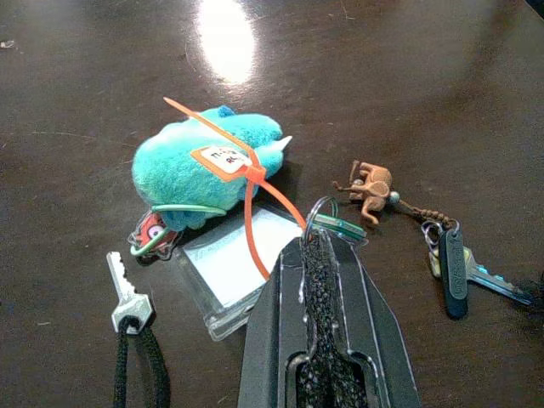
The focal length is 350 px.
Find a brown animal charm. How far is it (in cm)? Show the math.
Position in the image: (371, 187)
Opposite edges: (357, 201), (387, 170)
Apparent size = √((387 - 357)² + (201 - 170)²) = 43 px
Actual size ≈ 2.6 cm
Depth = focal length × actual size / apparent size = 350 × 2.6 / 43 = 21.2 cm
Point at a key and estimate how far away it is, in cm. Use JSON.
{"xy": [134, 305], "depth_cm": 18.8}
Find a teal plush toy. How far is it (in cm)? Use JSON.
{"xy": [167, 176], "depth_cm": 18.2}
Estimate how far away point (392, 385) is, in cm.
6.1
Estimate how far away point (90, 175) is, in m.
0.243
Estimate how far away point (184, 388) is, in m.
0.167
